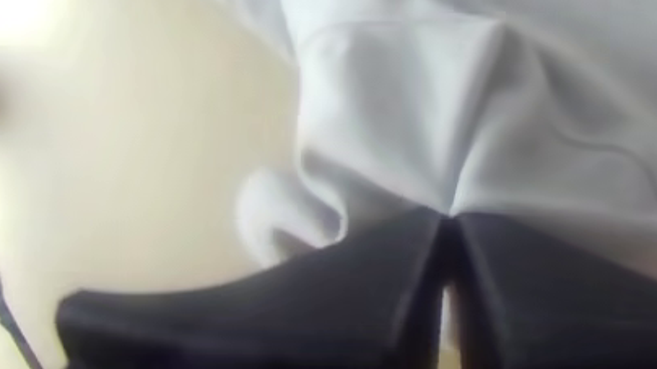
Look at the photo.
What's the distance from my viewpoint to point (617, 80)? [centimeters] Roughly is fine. It's about 15 centimeters away.
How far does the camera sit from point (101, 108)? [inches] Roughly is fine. Approximately 13 inches.
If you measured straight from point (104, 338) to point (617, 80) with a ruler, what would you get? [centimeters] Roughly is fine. Best guess: 16 centimeters.
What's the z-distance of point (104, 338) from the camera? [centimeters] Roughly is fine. Maybe 5 centimeters.
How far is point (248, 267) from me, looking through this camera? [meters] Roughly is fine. I'd estimate 0.25 meters.
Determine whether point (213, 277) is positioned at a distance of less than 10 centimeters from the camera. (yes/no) No
